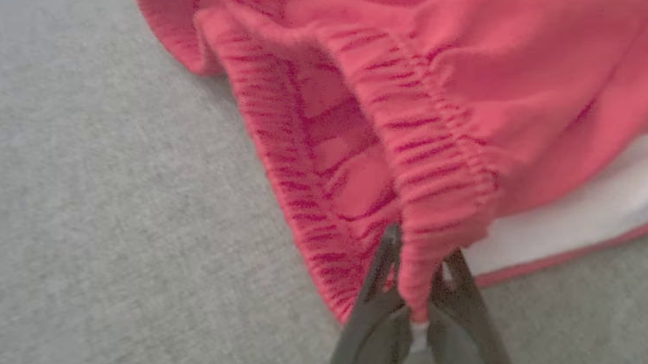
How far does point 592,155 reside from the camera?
0.106 metres

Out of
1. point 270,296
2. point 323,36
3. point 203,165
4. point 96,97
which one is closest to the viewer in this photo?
point 323,36

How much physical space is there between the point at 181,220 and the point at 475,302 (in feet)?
0.298

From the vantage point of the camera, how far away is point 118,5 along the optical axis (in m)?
0.219

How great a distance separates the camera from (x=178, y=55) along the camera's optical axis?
16.9cm

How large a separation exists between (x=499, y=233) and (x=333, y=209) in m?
0.045

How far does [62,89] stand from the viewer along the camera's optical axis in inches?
7.19

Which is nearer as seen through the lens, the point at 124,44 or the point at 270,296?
the point at 270,296

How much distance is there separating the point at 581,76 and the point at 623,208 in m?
0.039

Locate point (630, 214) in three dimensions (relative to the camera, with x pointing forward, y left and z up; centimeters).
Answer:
(10.4, -8.5, -0.9)

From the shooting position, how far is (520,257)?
0.346ft

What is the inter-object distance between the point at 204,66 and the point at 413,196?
109 mm

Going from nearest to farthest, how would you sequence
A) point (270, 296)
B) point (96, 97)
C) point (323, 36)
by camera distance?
point (323, 36) < point (270, 296) < point (96, 97)

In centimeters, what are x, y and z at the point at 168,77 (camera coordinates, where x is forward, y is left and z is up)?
(17.6, 5.6, 3.9)

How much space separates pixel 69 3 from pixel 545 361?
0.836 ft

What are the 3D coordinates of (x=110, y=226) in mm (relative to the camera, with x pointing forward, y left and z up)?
(137, 61, -13)

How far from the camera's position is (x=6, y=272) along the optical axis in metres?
0.134

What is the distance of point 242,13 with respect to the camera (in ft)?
0.380

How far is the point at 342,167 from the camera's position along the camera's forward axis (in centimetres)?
11.8

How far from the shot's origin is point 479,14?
0.323 ft

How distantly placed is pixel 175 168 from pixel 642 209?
14.1 cm

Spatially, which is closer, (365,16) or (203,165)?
(365,16)
